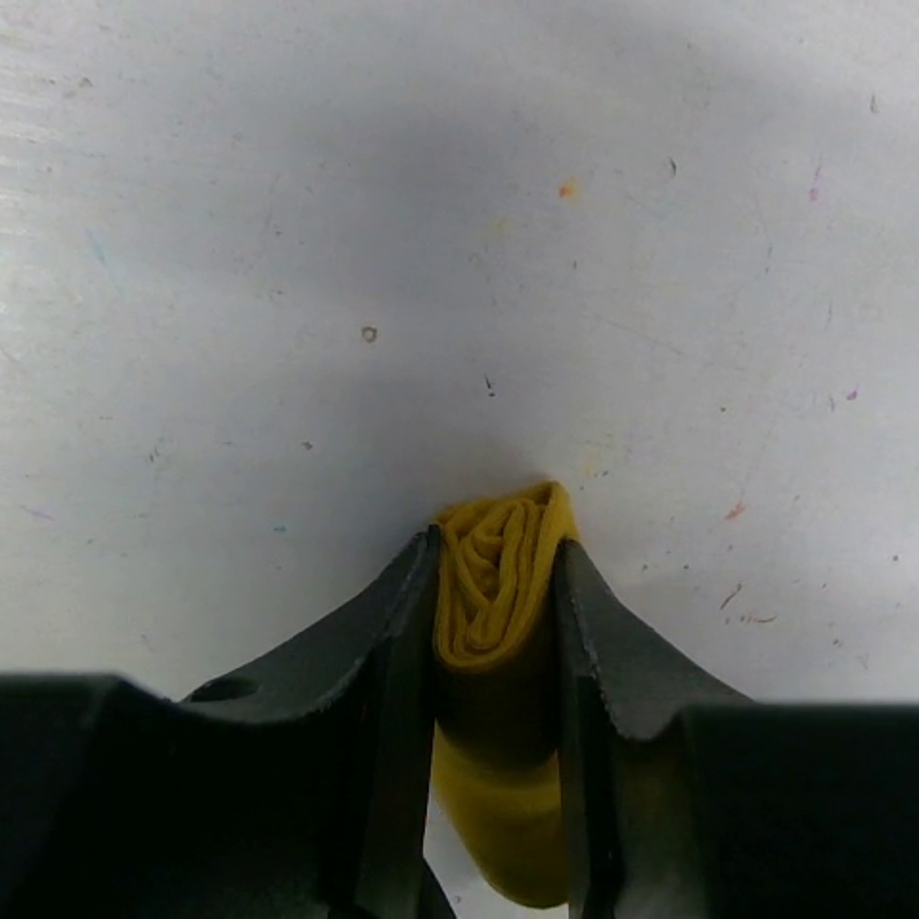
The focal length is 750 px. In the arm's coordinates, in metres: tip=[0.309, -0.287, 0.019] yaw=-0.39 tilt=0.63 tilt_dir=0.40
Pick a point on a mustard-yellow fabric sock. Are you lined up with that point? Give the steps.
Mustard-yellow fabric sock: at (493, 636)
Spot straight below the gripper: (501, 553)
Error right in the picture ≈ -0.012 m
Error up in the picture ≈ 0.000 m
Picture right, in the arm's axes = (cos(yaw), sin(yaw)) = (cos(-0.39), sin(-0.39)) = (0.925, -0.380)
Picture up, in the arm's axes = (-sin(yaw), cos(yaw)) = (0.380, 0.925)
Move = error right * picture right + error up * picture up = -0.012 * (0.925, -0.380) + 0.000 * (0.380, 0.925) = (-0.011, 0.005) m
Goal = tip + move = (0.309, -0.287) + (-0.011, 0.005) = (0.298, -0.282) m
Distance to move = sqrt((-0.011)^2 + 0.005^2) = 0.012 m
Lined up (within 0.02 m)? 0.012 < 0.02, so yes
